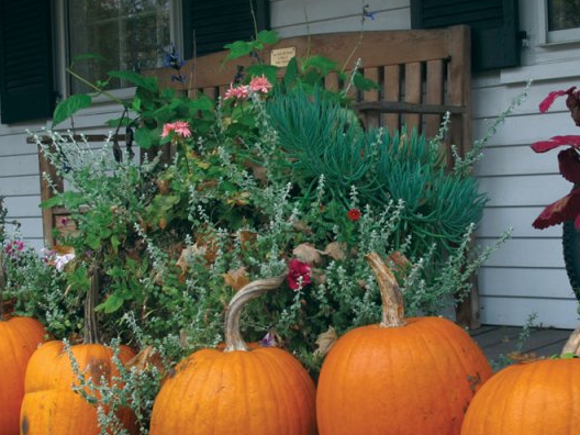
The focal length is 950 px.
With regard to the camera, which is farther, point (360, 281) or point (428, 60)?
point (428, 60)

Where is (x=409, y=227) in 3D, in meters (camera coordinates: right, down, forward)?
(0.29, 0.03, 2.30)

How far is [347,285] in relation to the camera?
2.02 m

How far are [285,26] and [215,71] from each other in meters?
0.42

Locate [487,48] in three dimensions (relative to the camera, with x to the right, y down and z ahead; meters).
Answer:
(0.80, -0.69, 3.85)

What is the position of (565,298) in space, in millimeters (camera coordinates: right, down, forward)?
(1093, 321, 3724)

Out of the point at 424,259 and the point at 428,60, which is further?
the point at 428,60

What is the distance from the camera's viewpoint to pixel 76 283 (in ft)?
7.60

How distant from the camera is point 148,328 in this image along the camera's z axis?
2.26 m

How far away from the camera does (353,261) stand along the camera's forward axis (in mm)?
2102

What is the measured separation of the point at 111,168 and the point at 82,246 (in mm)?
220

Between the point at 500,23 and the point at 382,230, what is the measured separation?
1.99 metres

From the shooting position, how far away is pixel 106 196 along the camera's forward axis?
2.42 meters

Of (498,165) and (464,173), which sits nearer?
(464,173)

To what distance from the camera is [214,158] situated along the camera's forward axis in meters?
2.39

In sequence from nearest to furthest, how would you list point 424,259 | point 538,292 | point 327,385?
point 327,385
point 424,259
point 538,292

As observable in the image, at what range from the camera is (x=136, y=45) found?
18.2 ft

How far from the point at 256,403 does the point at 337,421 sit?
17cm

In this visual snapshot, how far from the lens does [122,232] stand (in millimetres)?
2361

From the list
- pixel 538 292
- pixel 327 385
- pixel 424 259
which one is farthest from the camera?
pixel 538 292

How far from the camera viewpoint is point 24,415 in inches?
85.3

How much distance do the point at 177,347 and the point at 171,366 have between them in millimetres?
81

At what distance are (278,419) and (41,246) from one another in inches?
169
